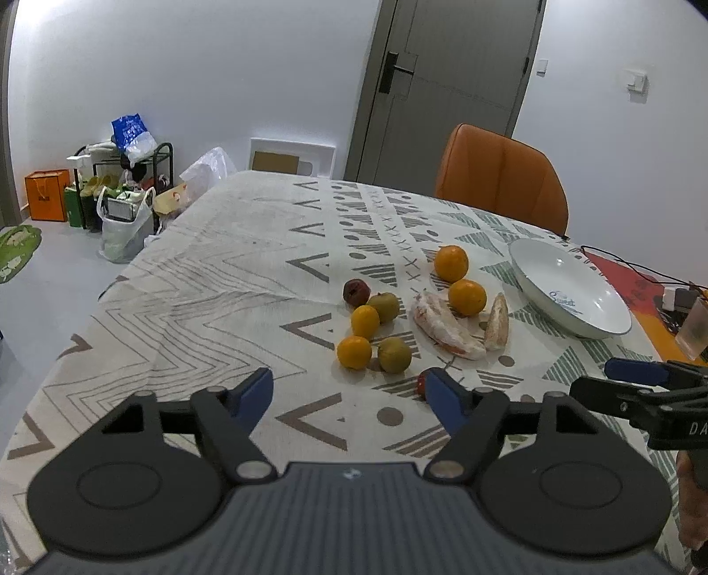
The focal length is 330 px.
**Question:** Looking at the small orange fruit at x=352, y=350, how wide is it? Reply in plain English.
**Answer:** The real width of the small orange fruit at x=352, y=350 is roughly 2.5 cm.

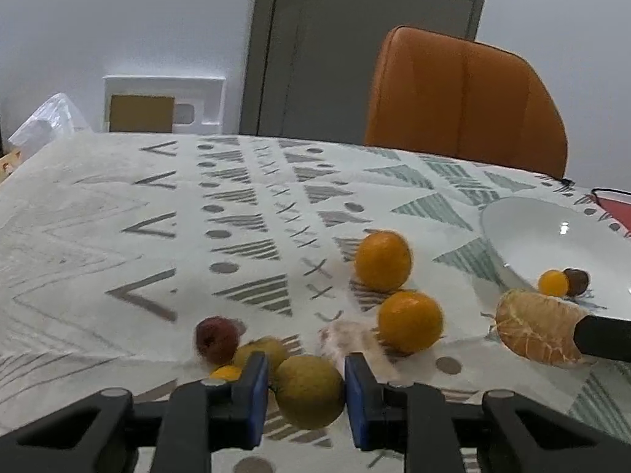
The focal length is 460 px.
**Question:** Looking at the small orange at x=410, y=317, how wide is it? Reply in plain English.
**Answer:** The real width of the small orange at x=410, y=317 is roughly 3.8 cm.

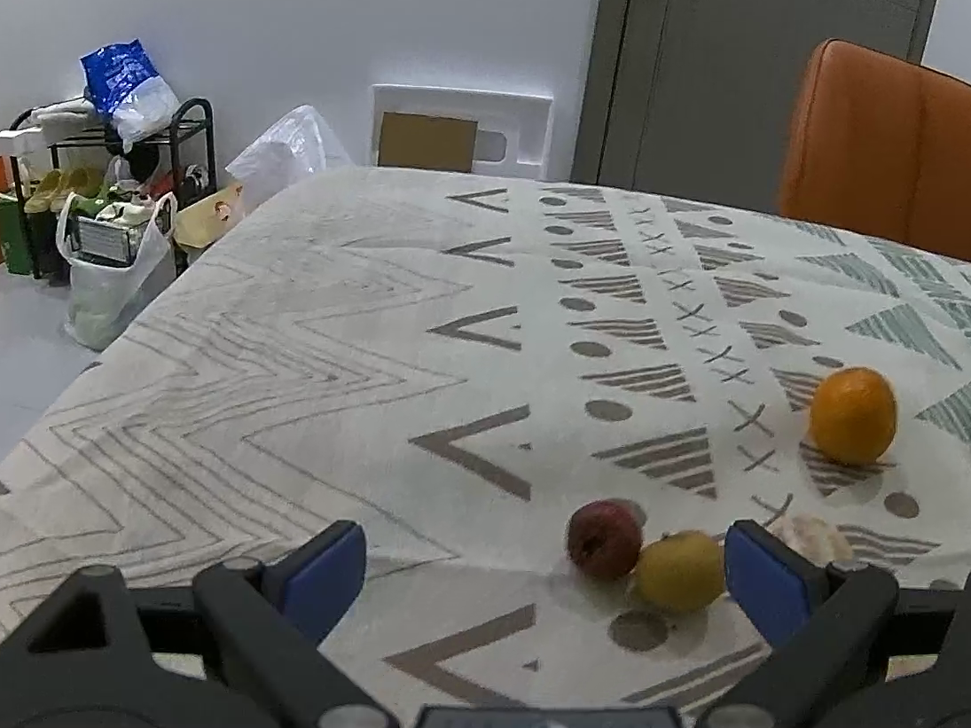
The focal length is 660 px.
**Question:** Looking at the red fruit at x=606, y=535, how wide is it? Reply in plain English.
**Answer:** The real width of the red fruit at x=606, y=535 is roughly 2.3 cm.

